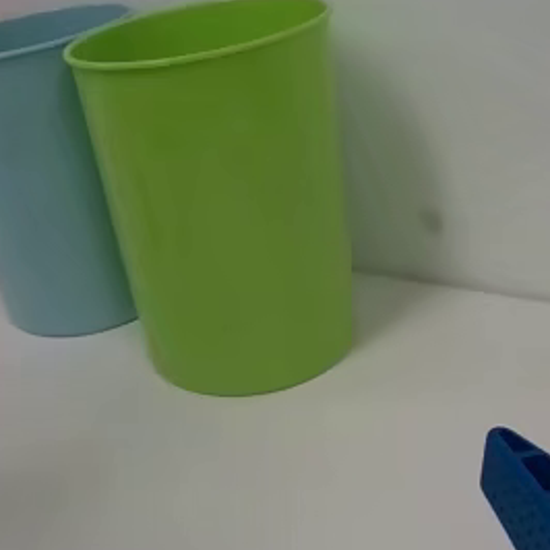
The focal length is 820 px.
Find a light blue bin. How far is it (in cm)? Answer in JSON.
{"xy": [19, 135], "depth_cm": 55.8}
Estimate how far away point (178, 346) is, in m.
0.520
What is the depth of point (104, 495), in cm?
46.0
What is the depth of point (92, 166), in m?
0.575
